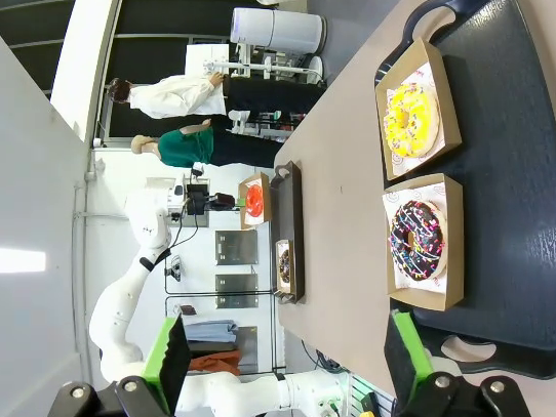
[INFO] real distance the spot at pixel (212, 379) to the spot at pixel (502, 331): 0.84 m.
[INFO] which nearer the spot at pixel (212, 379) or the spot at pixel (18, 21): The spot at pixel (212, 379).
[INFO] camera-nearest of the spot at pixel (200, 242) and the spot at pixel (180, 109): The spot at pixel (180, 109).
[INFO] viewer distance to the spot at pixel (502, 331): 0.30 m.
